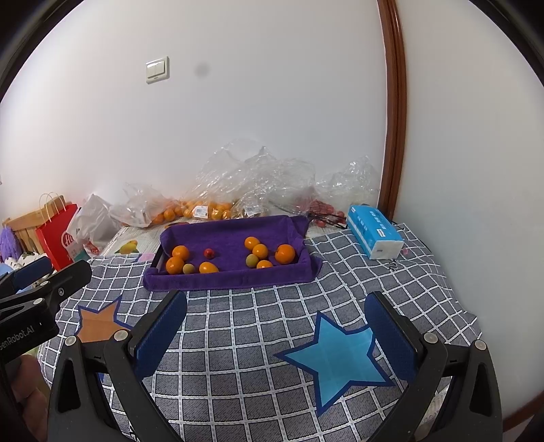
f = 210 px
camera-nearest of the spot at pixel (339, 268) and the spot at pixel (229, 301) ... the spot at pixel (229, 301)
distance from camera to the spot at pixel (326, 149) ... 25.4 inches
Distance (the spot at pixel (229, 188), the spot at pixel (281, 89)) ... 13.9 inches
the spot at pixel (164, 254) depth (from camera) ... 17.6 inches
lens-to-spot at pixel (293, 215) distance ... 23.3 inches
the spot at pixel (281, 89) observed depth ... 21.2 inches
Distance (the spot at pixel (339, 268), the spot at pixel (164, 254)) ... 15.9 inches
